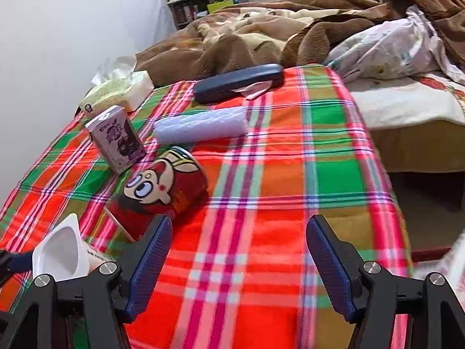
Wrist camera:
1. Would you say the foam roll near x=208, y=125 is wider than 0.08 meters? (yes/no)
no
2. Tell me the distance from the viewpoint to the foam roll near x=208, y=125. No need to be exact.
27 centimeters or so.
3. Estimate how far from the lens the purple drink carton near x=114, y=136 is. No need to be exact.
Estimated at 26 centimeters.
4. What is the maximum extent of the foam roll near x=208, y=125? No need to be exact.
Estimated 11 centimeters.
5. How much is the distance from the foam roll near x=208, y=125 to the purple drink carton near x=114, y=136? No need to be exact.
Approximately 11 centimeters.
